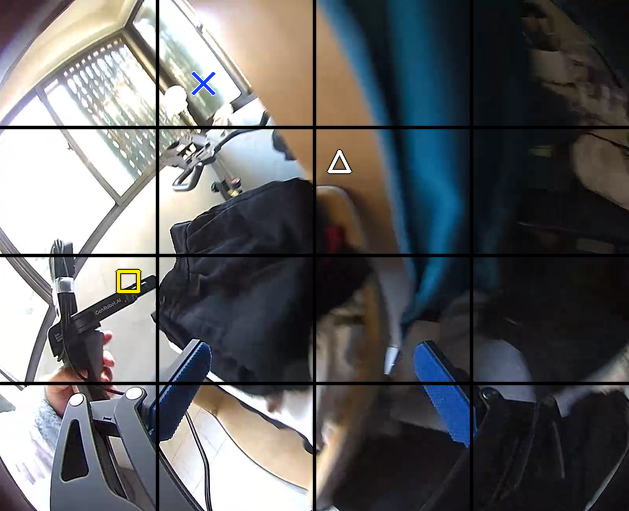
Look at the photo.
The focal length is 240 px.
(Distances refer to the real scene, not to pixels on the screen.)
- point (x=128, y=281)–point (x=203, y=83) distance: 123.8 cm
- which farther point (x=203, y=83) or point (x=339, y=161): point (x=203, y=83)
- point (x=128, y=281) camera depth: 102.3 cm
